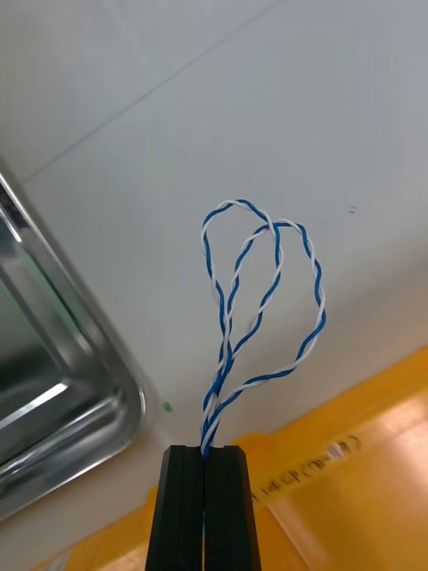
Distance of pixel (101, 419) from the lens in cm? About 26 cm from the camera.
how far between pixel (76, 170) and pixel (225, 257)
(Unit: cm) The distance is about 12 cm.
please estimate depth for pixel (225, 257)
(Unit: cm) About 25 cm from the camera.
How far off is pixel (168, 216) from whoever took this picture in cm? Estimated at 25 cm.
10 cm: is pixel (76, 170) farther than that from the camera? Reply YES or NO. YES
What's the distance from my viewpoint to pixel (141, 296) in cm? Approximately 25 cm.
